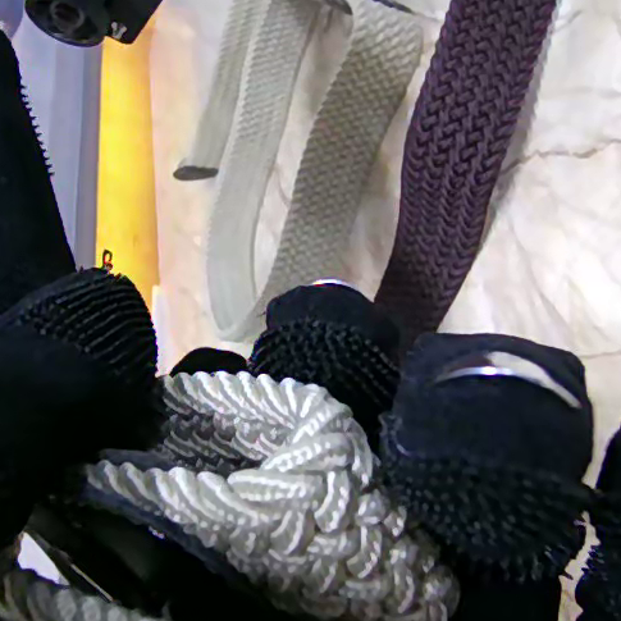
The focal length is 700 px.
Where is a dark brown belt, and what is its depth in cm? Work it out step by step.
Pixel: (497, 22)
Edge pixels: (427, 72), (521, 103)
Size in pixels = √((521 - 427)² + (103 - 72)²) = 99 px
Real size ≈ 3.0 cm
Depth = focal length · real size / size in pixels = 700 · 3.0 / 99 = 21.2 cm
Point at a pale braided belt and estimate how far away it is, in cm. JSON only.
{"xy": [269, 489], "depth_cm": 7.7}
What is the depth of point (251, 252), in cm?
42.4
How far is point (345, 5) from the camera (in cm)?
30.0
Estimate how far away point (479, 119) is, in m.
0.210
